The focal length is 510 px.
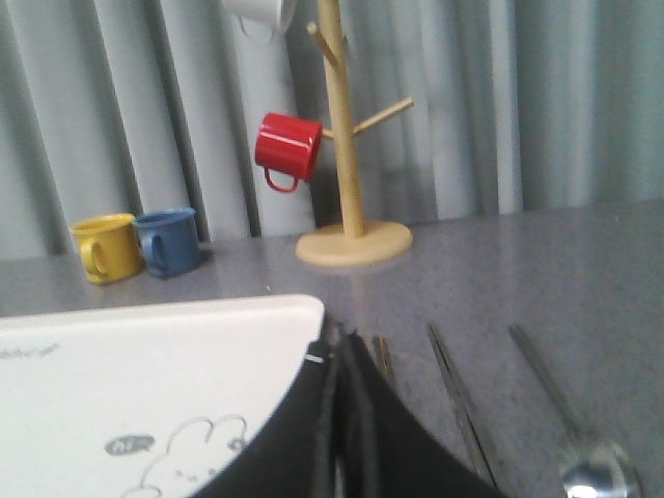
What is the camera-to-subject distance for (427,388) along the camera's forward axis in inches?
13.45

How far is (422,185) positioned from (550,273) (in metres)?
0.259

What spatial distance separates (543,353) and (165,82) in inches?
23.48

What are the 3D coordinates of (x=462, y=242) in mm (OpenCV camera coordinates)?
(161, 6, 619)

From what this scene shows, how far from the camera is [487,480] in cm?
26.1

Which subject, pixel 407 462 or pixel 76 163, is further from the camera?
pixel 76 163

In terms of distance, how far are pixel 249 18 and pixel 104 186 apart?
346mm

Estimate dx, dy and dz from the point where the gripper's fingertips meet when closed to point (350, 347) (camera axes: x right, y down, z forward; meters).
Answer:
(0.002, -0.009, -0.008)

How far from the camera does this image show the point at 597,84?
0.649 m

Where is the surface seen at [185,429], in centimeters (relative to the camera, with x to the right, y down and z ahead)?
(-9.2, 12.3, 33.0)

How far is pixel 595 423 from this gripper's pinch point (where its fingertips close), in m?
0.239

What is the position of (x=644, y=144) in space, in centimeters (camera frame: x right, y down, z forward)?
(41.2, -12.0, 67.3)

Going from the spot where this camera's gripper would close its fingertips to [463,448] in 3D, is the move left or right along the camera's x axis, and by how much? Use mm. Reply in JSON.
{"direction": "right", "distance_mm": 72}

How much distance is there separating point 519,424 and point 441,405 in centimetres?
4.7

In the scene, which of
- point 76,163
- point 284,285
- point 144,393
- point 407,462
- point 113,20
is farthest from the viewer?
point 76,163

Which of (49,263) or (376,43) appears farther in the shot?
(49,263)

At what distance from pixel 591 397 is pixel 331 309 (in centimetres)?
23.0

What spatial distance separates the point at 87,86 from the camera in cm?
71.2

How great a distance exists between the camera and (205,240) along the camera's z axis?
76.9cm

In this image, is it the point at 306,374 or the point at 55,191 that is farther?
the point at 55,191

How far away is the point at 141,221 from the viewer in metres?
0.644

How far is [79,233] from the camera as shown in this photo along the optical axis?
60.1cm

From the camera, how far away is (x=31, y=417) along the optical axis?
359 mm

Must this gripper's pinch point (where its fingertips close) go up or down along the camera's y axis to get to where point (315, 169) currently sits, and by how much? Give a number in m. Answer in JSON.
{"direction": "up", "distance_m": 0.127}

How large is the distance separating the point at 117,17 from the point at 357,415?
717 millimetres

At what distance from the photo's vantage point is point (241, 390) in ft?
1.190

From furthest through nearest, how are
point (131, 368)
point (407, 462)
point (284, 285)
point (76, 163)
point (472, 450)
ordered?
point (76, 163)
point (284, 285)
point (131, 368)
point (472, 450)
point (407, 462)
